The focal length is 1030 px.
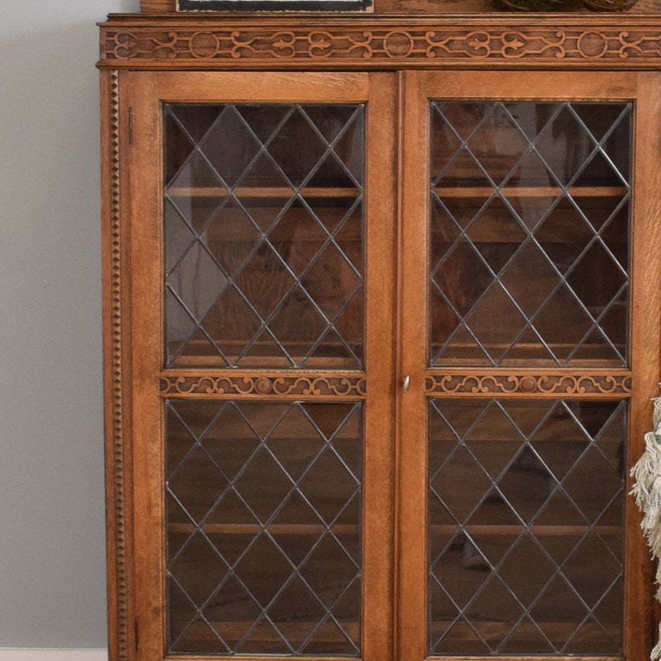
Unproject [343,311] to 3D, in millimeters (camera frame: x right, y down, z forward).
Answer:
(28, -38, 2121)

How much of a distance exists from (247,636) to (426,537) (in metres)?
0.43

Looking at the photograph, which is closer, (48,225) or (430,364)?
(430,364)

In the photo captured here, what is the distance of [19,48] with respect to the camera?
2.48 meters

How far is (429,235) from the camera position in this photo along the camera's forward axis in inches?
82.1

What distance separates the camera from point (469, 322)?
2.10m

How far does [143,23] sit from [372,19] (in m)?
0.45

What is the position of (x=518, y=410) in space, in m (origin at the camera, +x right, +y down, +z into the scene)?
(0.39, 0.17, 2.10)

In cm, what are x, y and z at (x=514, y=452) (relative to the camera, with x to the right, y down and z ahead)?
(38, 25, 211)

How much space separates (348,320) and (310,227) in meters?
0.20

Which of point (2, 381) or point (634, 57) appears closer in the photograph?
point (634, 57)

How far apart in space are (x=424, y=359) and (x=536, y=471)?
0.33m

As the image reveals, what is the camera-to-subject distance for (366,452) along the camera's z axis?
2124mm

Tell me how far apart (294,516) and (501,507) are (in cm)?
43

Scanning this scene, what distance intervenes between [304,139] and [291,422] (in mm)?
577

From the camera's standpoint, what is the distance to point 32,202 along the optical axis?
8.20 feet

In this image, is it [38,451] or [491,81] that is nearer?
[491,81]

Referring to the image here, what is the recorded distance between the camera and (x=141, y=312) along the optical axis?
2133mm

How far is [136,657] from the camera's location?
7.15 ft

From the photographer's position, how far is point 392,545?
83.9 inches

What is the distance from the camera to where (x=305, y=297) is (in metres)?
2.13
